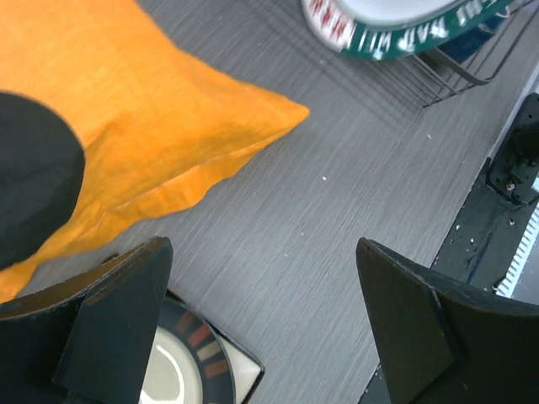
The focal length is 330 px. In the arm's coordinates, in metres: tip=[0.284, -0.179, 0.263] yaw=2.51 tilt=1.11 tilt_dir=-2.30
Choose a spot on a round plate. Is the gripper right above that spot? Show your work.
Round plate: at (188, 372)
Where the gripper would land: (221, 266)
Offset right in the picture ≈ -0.032 m
Offset up in the picture ≈ -0.109 m
Picture right, in the arm's axes = (cos(yaw), sin(yaw)) = (cos(2.51), sin(2.51)) = (-0.807, 0.590)
Picture up, in the arm's axes = (-sin(yaw), cos(yaw)) = (-0.590, -0.807)
Move = offset right × picture right + offset up × picture up = -0.032 × (-0.807, 0.590) + (-0.109) × (-0.590, -0.807) = (0.090, 0.069) m
Target = tip + move = (0.284, -0.179) + (0.090, 0.069) = (0.374, -0.110) m
Length of the move = √(0.090² + 0.069²) = 0.113 m
Lined up (within 0.02 m)? 0.113 ≥ 0.02, so no
